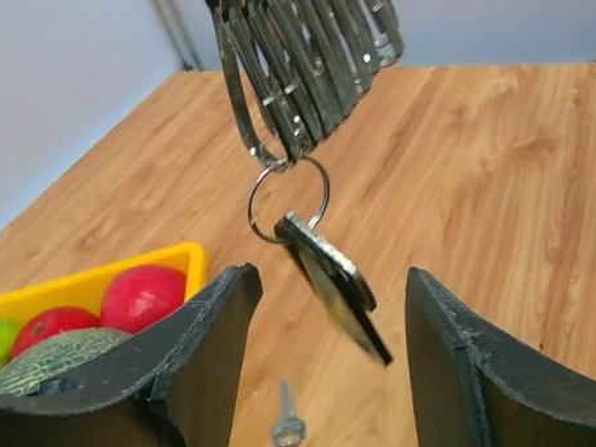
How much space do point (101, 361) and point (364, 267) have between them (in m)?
0.408

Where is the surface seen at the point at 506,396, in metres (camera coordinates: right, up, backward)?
(0.026, -0.022, -0.069)

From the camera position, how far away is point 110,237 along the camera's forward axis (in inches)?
25.02

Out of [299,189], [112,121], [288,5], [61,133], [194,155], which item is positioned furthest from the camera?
[112,121]

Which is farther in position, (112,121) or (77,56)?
(112,121)

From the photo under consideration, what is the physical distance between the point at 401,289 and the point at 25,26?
0.603 m

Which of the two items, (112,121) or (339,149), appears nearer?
(339,149)

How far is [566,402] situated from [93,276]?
0.469 meters

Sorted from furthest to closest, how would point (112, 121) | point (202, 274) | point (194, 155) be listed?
point (112, 121), point (194, 155), point (202, 274)

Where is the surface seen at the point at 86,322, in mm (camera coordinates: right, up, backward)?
(-163, -76, -446)

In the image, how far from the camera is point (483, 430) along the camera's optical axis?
7.2 cm

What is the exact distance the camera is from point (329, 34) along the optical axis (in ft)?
0.319

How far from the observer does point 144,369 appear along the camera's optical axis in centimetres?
8.2

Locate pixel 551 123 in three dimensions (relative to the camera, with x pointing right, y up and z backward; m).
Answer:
(0.255, 0.101, -0.552)

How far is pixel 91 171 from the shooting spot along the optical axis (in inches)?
29.94

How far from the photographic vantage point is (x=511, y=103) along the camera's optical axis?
0.597 m

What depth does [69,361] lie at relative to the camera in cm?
33.7

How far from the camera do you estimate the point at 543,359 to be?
0.088 metres

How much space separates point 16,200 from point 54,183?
5.1 centimetres

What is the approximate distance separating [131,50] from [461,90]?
20.45 inches

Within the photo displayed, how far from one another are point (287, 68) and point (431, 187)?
460mm

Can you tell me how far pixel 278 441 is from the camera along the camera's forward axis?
1.275 feet

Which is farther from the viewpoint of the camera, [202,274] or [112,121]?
[112,121]
